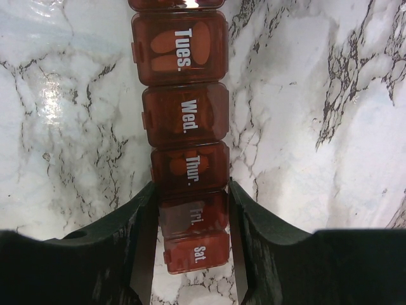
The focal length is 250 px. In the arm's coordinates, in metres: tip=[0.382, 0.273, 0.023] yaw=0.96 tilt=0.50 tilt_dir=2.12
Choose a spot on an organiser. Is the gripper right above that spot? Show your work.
Organiser: at (184, 121)
Spot straight below the gripper: (194, 186)
Gap right in the picture ≈ -0.006 m
Gap up in the picture ≈ 0.045 m
Picture right, in the arm's axes = (cos(yaw), sin(yaw)) = (cos(0.96), sin(0.96)) = (0.574, 0.819)
Picture up, in the arm's axes = (-sin(yaw), cos(yaw)) = (-0.819, 0.574)
Move = gap right × picture right + gap up × picture up = -0.006 × (0.574, 0.819) + 0.045 × (-0.819, 0.574) = (-0.040, 0.021) m
New position = tip + move = (0.382, 0.273) + (-0.040, 0.021) = (0.342, 0.294) m
Length of the move = √((-0.040)² + 0.021²) = 0.045 m
Lined up (within 0.02 m)? 0.045 ≥ 0.02, so no
